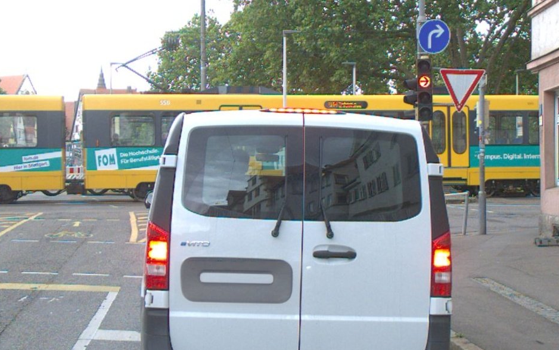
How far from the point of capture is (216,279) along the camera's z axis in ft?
17.7

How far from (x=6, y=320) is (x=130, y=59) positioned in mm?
24609

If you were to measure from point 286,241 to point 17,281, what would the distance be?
7658 millimetres

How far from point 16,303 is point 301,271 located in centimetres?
603

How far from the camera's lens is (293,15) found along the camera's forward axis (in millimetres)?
44614

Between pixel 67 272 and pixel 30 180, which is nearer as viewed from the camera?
pixel 67 272

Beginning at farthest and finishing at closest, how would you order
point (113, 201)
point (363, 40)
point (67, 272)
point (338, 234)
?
1. point (363, 40)
2. point (113, 201)
3. point (67, 272)
4. point (338, 234)

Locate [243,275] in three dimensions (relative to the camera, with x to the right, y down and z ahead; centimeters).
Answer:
(-20, 54, 542)

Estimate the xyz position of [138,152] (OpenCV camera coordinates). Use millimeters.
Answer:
(-4673, -695, 31806)

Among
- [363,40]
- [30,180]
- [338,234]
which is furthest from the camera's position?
[363,40]

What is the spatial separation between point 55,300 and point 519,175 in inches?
1002

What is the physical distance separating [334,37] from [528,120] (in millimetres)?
9728

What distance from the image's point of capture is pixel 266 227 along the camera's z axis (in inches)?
213

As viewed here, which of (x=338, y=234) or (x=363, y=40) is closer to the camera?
(x=338, y=234)

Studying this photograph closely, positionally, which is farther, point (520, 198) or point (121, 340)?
point (520, 198)

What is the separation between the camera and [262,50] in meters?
48.5

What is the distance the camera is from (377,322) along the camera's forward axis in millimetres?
5497

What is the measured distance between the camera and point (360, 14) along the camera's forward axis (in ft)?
137

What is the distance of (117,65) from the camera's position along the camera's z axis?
32985mm

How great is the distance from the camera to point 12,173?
1224 inches

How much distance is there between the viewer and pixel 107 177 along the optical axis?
31635 mm

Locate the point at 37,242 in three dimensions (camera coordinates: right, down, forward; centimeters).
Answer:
(-444, 118, 1756)

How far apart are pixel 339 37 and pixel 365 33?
1.22 m
